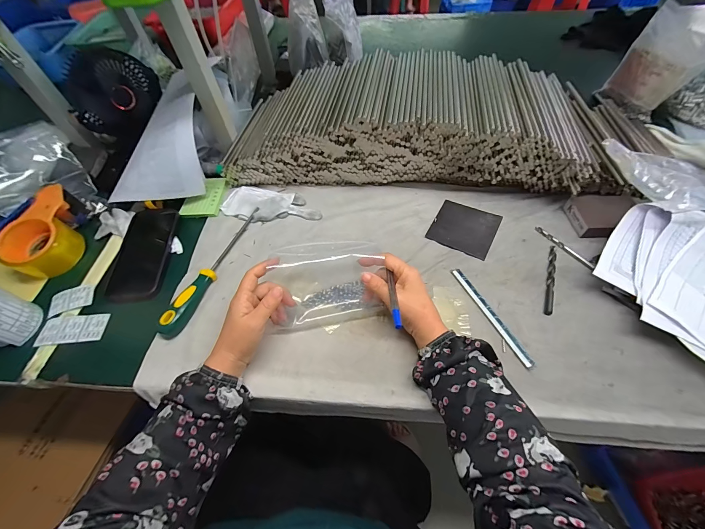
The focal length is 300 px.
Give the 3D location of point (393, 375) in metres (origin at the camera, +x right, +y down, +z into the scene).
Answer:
(0.051, 0.137, 0.370)

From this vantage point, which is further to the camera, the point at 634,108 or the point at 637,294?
the point at 634,108

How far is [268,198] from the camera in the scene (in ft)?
1.81

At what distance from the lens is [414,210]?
0.53 meters

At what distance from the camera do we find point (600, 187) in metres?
0.52

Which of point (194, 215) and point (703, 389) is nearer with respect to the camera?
point (703, 389)

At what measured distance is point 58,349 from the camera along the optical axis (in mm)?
414

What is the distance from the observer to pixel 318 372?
378mm

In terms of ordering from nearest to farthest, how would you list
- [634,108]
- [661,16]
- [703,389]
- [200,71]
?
[703,389]
[200,71]
[661,16]
[634,108]

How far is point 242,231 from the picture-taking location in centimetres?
51.3

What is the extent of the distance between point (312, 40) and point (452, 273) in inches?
24.61

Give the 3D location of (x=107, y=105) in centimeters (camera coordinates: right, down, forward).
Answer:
(-47.3, -30.8, 58.0)

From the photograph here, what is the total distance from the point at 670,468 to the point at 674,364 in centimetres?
68.3

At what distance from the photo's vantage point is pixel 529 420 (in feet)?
0.93

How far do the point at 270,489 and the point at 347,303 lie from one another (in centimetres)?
30.5

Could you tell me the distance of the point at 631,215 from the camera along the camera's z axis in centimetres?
43.1

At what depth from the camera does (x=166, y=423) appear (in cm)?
29.8

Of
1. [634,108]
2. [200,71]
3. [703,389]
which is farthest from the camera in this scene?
[634,108]

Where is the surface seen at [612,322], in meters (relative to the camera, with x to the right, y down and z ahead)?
(0.342, 0.076, 0.395)

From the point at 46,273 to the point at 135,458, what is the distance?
0.39 meters

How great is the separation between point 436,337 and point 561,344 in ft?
0.59

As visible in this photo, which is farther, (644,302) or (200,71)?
(200,71)

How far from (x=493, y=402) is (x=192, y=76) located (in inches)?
24.36
